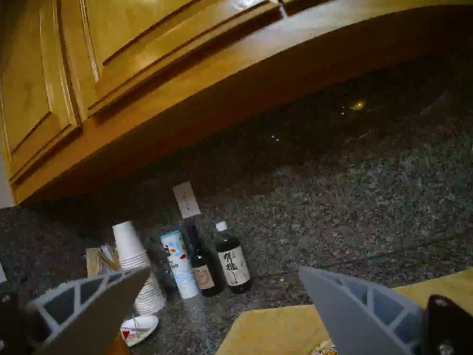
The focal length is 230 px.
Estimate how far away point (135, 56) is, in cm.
37.5
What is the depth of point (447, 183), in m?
0.47
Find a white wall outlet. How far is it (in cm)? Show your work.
Position in the image: (186, 201)
Edges: (180, 183), (192, 216)
Size in the image = √((192 − 180)² + (216 − 183)²) = 35 px
Physical size ≈ 11.0 cm
Distance from the camera = focal length × physical size / size in the image = 230 × 11.0 / 35 = 72.3 cm
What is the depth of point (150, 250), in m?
0.83
